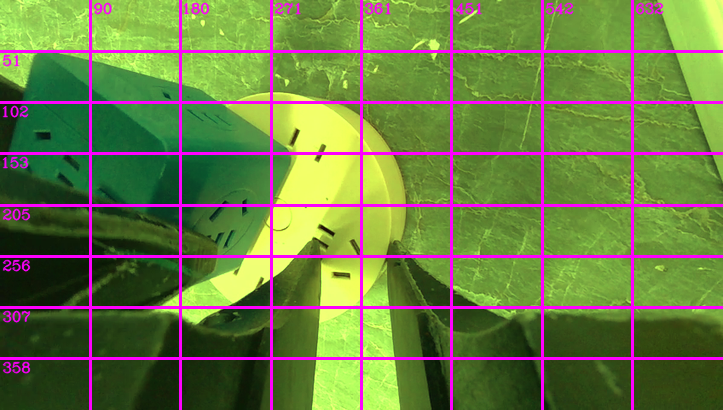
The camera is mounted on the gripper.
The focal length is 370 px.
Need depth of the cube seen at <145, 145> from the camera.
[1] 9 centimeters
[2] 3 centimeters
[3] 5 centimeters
1
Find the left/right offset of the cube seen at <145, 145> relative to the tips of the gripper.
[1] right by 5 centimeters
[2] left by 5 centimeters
2
